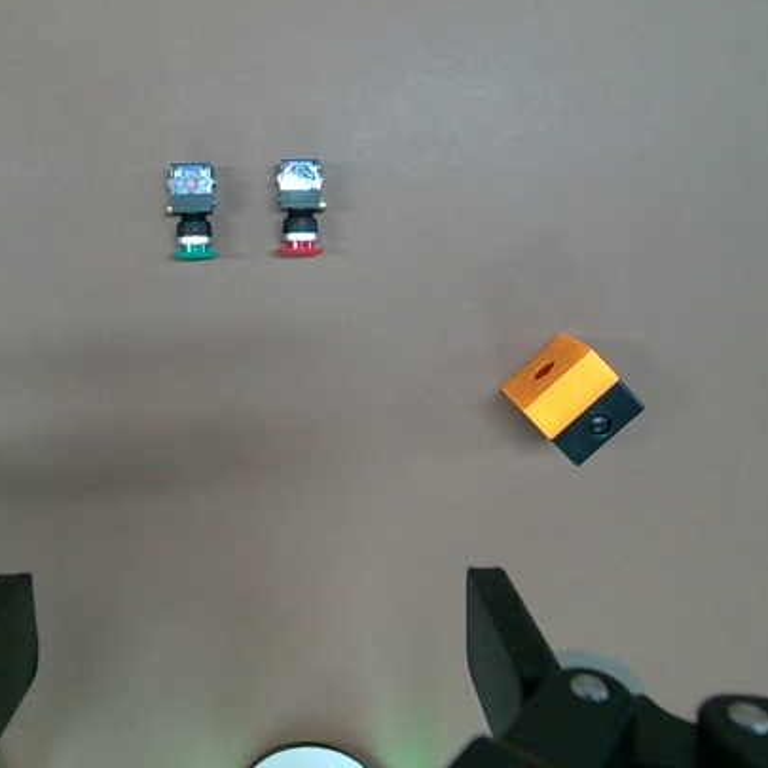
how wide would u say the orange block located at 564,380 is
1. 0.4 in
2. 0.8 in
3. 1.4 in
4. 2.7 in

4

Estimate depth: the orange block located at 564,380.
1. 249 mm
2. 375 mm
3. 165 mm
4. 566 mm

4

